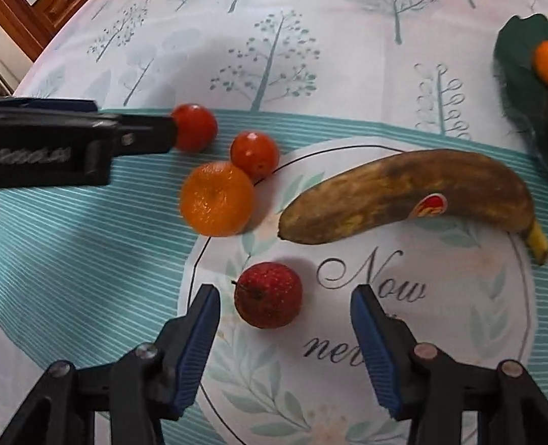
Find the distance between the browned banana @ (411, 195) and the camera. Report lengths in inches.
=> 5.2
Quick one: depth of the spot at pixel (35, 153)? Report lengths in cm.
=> 6.9
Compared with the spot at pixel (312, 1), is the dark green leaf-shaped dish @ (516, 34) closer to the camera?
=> yes
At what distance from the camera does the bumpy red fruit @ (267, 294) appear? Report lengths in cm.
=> 13.5
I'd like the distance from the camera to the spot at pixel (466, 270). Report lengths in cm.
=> 14.2
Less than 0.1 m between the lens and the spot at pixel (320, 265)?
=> no
